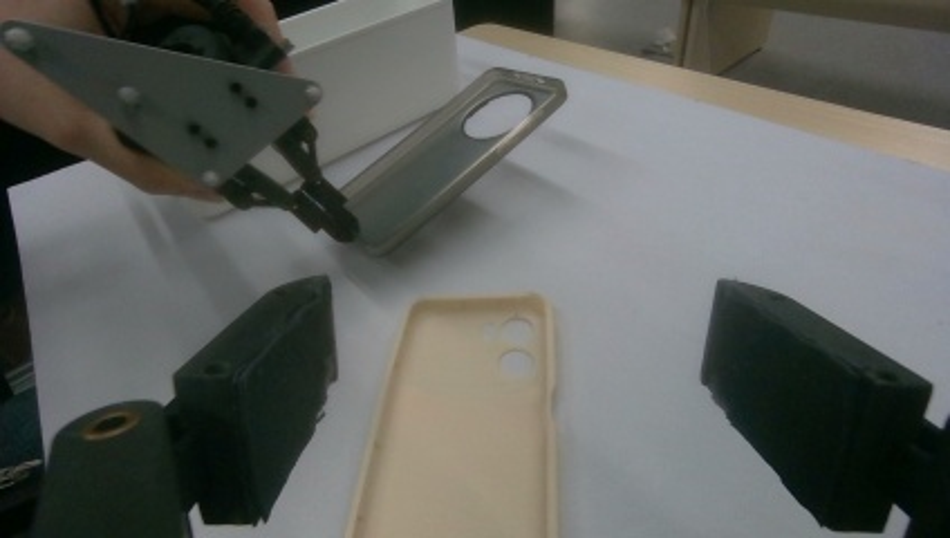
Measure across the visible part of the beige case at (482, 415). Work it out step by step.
Actual size: about 8.2 cm
Edges: (377, 415), (550, 415)
Size in the image = 550 - 377 = 173 px
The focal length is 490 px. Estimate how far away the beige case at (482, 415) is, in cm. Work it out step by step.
Depth = focal length * actual size / size in the image = 490 * 8.2 / 173 = 23.2 cm
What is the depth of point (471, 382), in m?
0.24
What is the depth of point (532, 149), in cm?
39.5
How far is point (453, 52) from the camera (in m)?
0.44
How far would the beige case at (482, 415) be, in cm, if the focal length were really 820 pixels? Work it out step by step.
Depth = focal length * actual size / size in the image = 820 * 8.2 / 173 = 38.9 cm
